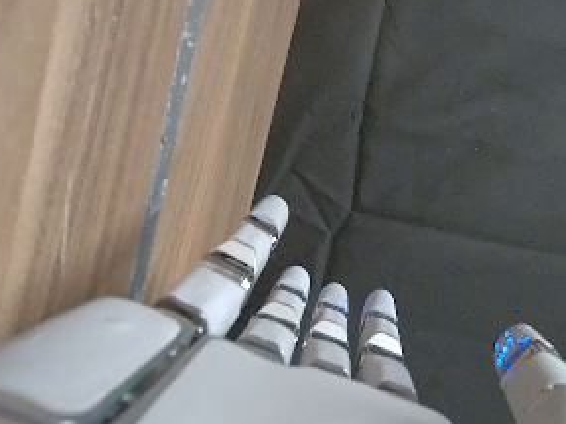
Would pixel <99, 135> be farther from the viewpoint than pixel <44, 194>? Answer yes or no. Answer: yes
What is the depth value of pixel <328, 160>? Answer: 47.2 cm
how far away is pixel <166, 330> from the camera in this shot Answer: 7.8 cm
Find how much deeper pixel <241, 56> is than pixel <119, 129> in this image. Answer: 13.6 cm
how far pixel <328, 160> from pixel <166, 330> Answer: 40.6 cm
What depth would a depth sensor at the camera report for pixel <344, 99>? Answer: 46.7 cm
